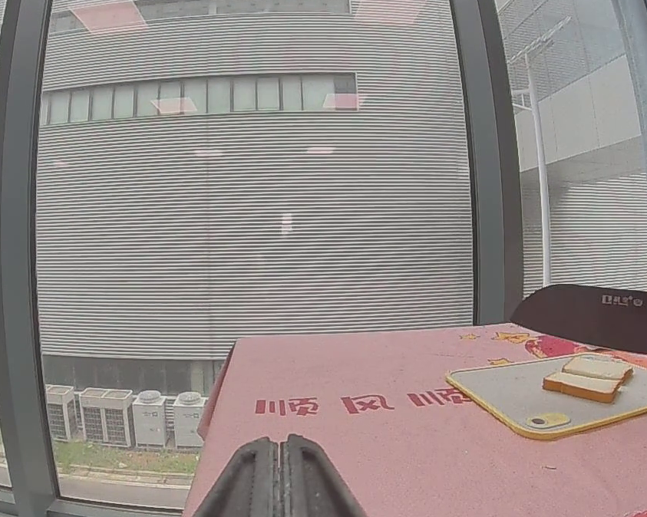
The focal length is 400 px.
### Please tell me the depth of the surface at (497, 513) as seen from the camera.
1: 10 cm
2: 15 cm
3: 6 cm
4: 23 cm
4

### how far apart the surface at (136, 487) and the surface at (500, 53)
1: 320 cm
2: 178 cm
2

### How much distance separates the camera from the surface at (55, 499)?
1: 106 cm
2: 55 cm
1

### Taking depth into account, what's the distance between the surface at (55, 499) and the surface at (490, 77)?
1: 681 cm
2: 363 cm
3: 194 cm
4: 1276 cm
3

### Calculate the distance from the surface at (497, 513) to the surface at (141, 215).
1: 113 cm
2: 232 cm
1

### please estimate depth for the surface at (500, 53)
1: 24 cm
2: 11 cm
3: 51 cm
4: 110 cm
4

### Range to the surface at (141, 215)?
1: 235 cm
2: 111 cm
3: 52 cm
2

